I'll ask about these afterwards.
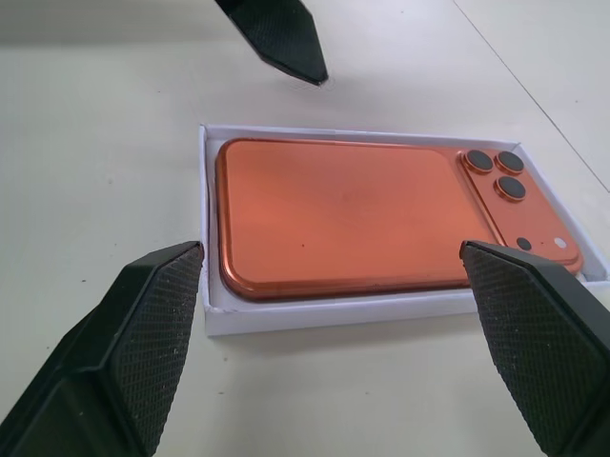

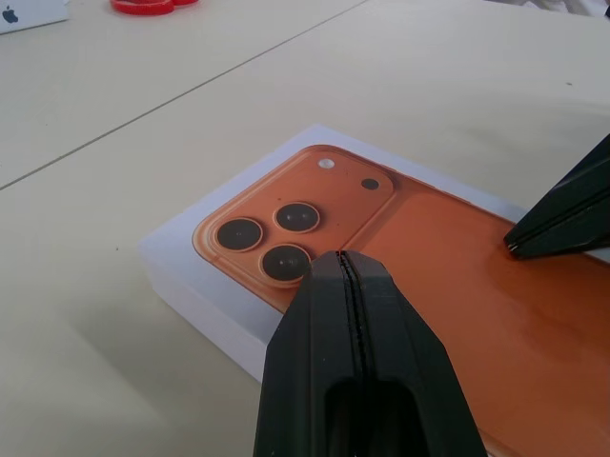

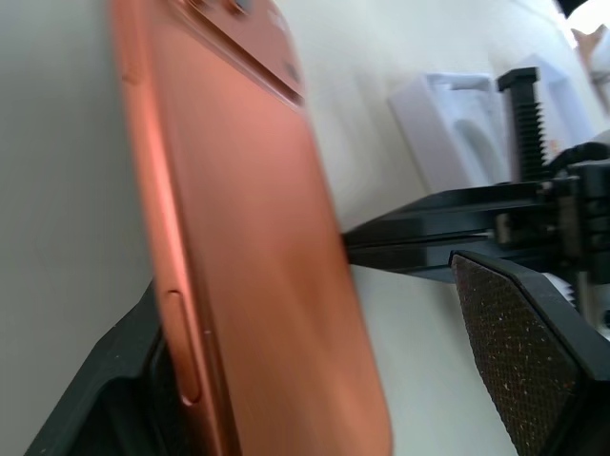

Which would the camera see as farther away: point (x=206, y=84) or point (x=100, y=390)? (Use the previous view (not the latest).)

point (x=206, y=84)

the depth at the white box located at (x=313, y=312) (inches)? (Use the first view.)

5.7 inches

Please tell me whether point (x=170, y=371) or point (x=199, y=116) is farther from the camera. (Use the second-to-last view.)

point (x=199, y=116)

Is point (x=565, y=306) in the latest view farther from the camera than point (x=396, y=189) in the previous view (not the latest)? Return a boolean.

false

